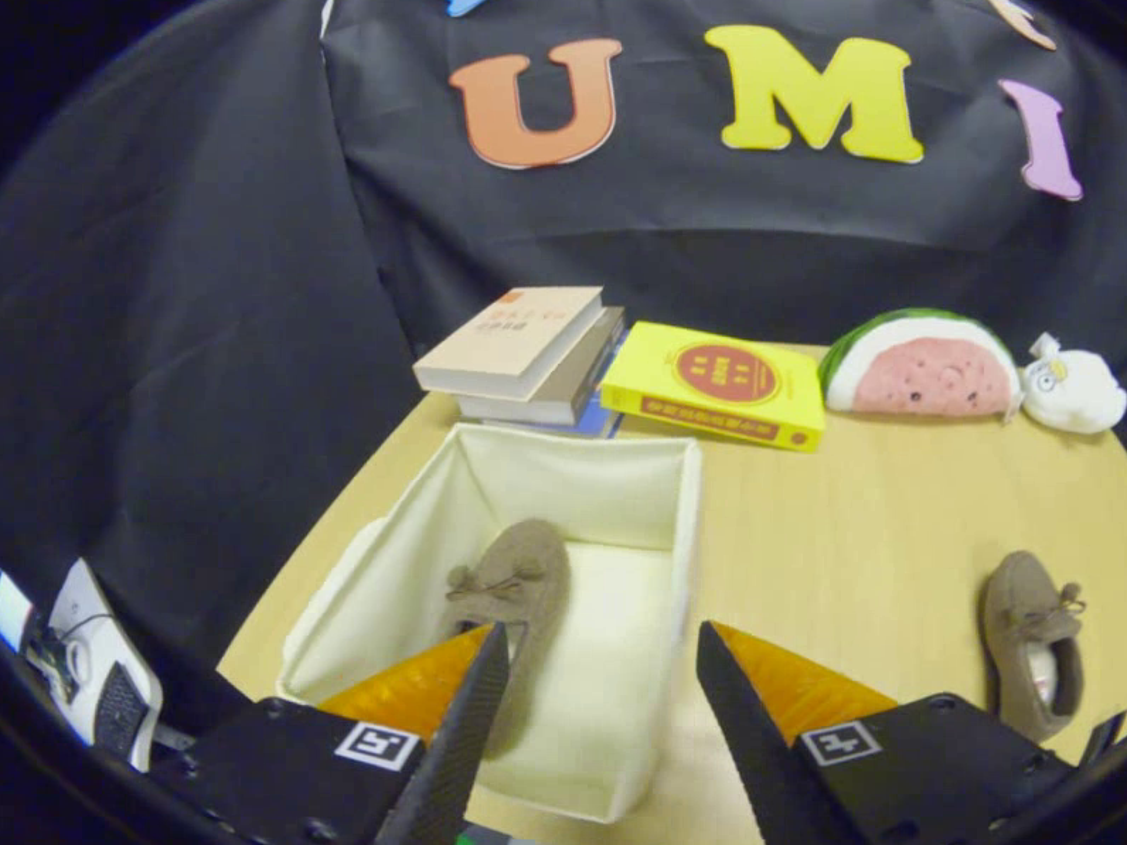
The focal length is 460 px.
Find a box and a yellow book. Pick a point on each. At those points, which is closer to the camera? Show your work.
Box: pixel (612, 489), depth: about 33.0 cm
Yellow book: pixel (712, 382), depth: about 53.5 cm
Comparison: 33.0 < 53.5
Answer: box
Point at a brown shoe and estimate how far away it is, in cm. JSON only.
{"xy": [511, 592], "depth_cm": 30.9}
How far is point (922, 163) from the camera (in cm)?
51.9
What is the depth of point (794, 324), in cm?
79.6
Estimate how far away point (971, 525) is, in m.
0.36
